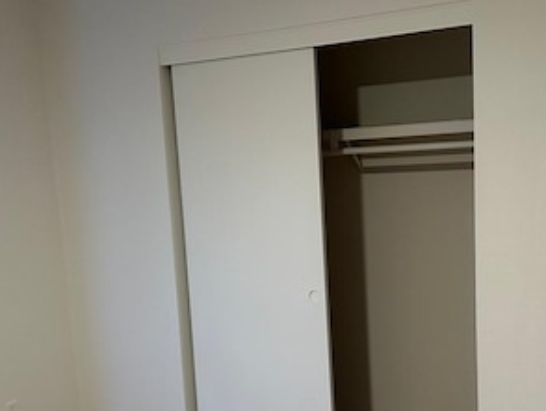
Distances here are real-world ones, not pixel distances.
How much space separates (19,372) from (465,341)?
2240 millimetres

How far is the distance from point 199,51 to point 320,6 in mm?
630

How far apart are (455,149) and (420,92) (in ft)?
1.10

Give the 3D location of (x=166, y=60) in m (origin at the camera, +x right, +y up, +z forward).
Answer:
(-0.50, 0.68, 3.86)

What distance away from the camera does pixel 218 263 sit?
3893 millimetres

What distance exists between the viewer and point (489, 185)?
3.13m

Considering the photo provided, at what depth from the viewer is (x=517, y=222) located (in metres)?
3.09

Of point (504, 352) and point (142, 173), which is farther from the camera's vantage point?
point (142, 173)

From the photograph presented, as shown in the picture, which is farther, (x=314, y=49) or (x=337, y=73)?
(x=337, y=73)

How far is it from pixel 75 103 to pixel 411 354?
2.15 m

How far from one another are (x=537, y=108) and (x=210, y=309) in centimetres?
178

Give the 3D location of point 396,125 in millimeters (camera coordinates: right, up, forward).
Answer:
(583, 374, 3917)

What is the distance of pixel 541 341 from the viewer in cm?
308

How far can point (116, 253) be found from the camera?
414 centimetres

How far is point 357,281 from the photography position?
168 inches

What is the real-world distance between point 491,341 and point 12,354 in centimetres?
231

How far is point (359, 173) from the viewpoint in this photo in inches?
165

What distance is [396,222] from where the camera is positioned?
4120 mm

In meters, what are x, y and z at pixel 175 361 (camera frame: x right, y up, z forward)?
(-0.49, -0.78, 4.01)

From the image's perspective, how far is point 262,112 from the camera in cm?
367
